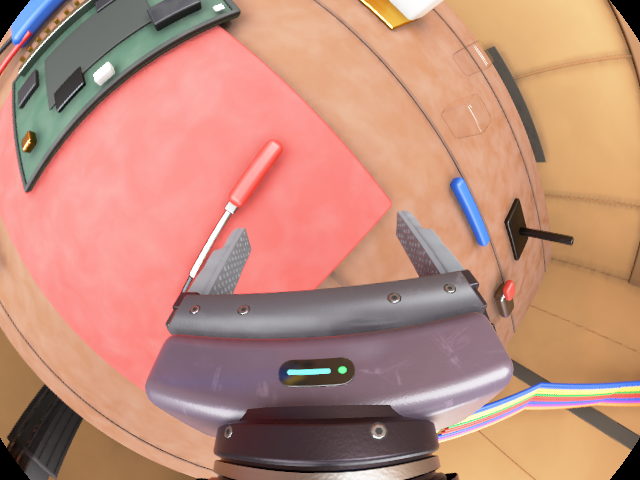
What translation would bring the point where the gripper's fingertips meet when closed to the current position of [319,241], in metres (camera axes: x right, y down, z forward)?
(-0.002, 0.008, 0.071)

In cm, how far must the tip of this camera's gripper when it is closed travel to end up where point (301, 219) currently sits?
6.7

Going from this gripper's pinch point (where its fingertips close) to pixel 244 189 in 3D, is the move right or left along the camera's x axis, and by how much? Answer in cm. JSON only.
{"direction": "left", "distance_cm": 6.7}

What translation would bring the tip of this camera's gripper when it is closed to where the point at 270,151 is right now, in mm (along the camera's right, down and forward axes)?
(-45, -72, 25)

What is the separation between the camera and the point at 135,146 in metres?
0.162

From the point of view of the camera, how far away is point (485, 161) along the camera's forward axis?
1.036 feet

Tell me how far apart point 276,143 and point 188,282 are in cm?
15.9

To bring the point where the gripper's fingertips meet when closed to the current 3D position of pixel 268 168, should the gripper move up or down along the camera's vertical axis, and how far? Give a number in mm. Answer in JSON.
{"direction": "up", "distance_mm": 58}

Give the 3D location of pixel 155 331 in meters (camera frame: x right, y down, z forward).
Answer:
(-0.188, 0.104, 0.196)

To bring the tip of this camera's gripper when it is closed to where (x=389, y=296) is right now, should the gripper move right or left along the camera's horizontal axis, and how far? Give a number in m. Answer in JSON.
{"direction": "right", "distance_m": 0.021}

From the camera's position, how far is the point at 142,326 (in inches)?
7.50

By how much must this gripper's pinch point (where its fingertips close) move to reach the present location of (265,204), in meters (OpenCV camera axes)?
(-0.054, -0.028, 0.049)

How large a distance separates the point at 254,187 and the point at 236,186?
0.054ft

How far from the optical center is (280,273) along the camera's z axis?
229mm

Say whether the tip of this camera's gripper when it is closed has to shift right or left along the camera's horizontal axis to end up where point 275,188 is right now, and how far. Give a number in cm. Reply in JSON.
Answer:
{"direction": "left", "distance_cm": 4.4}

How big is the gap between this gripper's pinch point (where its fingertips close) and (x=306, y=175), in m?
0.082

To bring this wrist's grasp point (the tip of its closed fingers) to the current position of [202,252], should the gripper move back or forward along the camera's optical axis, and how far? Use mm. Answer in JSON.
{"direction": "forward", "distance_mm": 31}

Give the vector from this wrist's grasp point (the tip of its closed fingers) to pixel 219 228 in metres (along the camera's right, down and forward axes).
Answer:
(-0.094, -0.004, 0.033)

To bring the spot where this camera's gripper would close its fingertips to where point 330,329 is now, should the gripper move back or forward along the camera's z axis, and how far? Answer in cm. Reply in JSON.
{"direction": "back", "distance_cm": 10.2}

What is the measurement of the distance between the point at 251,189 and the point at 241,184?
0.010 meters
